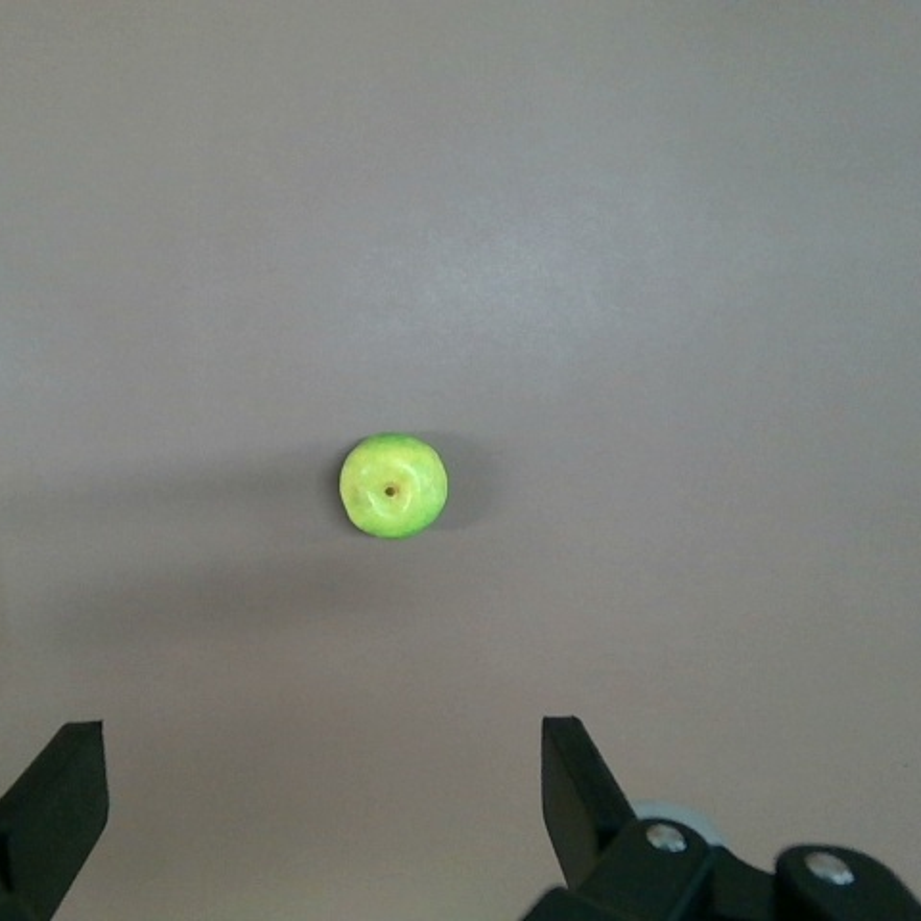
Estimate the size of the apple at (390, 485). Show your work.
Actual size ≈ 7.9 cm
Endpoints: (340, 485), (446, 485)
Size in pixels = 446 − 340 = 106 px
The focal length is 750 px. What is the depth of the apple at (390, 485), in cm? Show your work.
Depth = focal length × actual size / size in pixels = 750 × 7.9 / 106 = 55.9 cm
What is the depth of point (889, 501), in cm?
60.1
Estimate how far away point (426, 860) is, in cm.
65.7
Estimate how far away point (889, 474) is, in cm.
59.8
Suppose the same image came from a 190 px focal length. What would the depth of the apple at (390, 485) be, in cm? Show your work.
Depth = focal length × actual size / size in pixels = 190 × 7.9 / 106 = 14.2 cm
